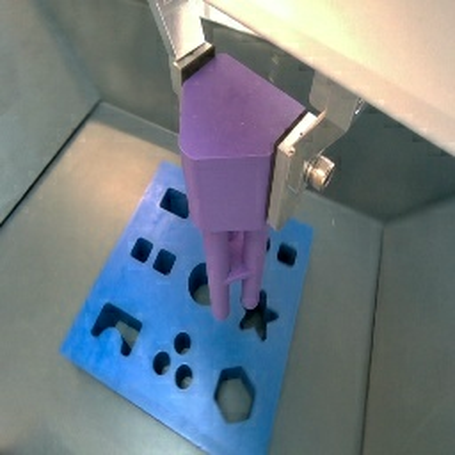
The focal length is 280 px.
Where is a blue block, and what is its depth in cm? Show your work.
Location: (141, 331)
Edges: (109, 260), (286, 354)
Size in the image = √((286 - 109)² + (354 - 260)²) = 200 px
Actual size ≈ 22.3 cm
Depth = focal length × actual size / size in the image = 280 × 22.3 / 200 = 31.2 cm
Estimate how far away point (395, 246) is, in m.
0.39
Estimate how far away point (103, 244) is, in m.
0.40
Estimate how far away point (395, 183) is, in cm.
38.8
